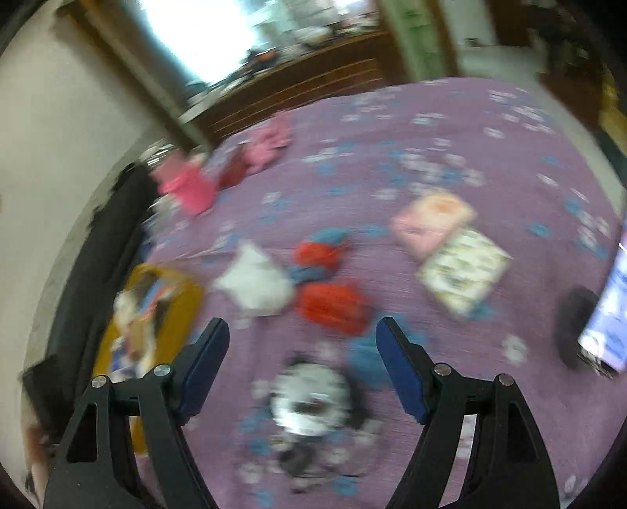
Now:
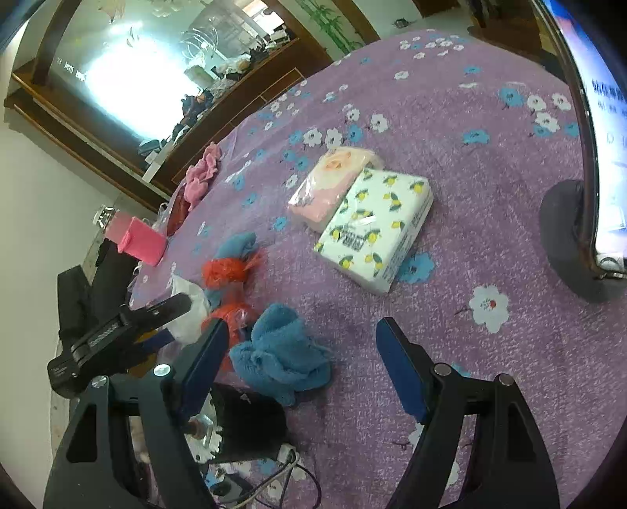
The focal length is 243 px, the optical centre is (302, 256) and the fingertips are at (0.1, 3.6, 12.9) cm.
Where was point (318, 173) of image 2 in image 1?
[427, 209]
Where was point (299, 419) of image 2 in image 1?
[376, 400]
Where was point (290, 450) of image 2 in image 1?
[375, 422]
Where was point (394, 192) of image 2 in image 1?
[488, 257]
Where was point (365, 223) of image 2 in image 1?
[463, 272]
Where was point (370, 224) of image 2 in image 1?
[467, 274]
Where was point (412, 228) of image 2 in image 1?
[492, 287]
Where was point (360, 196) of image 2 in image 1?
[462, 248]
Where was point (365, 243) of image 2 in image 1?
[461, 287]
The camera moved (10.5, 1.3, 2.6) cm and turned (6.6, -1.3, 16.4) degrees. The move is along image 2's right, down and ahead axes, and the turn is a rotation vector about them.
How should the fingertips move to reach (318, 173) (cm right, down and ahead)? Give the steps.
Same point in image 1: (427, 209)
Lens distortion: too large to triangulate
Depth by eye: about 20.3 cm
Right of the camera: about 1.4 cm
Down from the camera: about -7.2 cm
Offset = (right, down, depth) - fingertips = (1.4, -7.2, 20.3) - (0.1, 3.6, 12.9) = (1.3, -10.8, 7.4) cm
Would closing now pinch that exact spot? no
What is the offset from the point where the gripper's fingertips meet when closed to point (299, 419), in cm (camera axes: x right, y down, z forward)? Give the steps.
Same point in image 1: (376, 400)
Lens distortion: too large to triangulate
Depth by eye: about 13.3 cm
Right of the camera: about -0.2 cm
Down from the camera: about 10.7 cm
Offset = (right, down, depth) - fingertips = (-0.2, 10.7, 13.3) - (0.1, 3.6, 12.9) = (-0.3, 7.1, 0.4) cm
Would closing now pinch that exact spot? no
